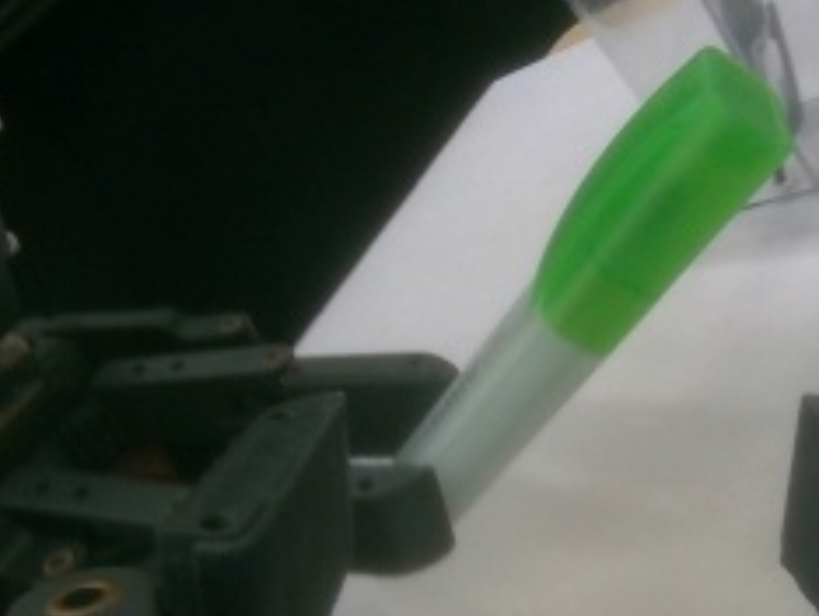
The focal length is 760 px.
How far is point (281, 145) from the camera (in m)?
1.285
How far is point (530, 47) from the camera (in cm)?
152.3
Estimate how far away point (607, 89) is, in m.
0.447
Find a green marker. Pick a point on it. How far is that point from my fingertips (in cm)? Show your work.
Where the fingertips would meet: pixel (559, 451), depth ≈ 11.2 cm
Green marker: pixel (698, 148), depth ≈ 9.0 cm
Ahead = object depth - fingertip depth = 9.0 - 11.2 = -2.2 cm
Right of the fingertips ≈ 1.5 cm
Down from the fingertips ≈ -3.7 cm
Total distance = √(ahead² + right² + down²) = √((-2.2)² + 1.5² + (-3.7)²) = 4.6 cm
